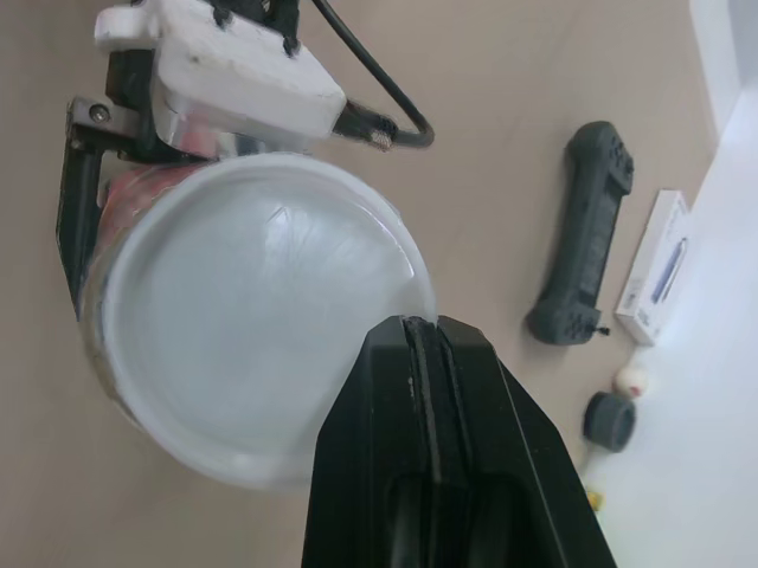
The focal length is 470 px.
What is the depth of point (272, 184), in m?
0.092
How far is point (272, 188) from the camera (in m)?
0.093
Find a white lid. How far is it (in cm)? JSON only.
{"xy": [251, 284], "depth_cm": 9.6}
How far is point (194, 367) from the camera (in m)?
0.092
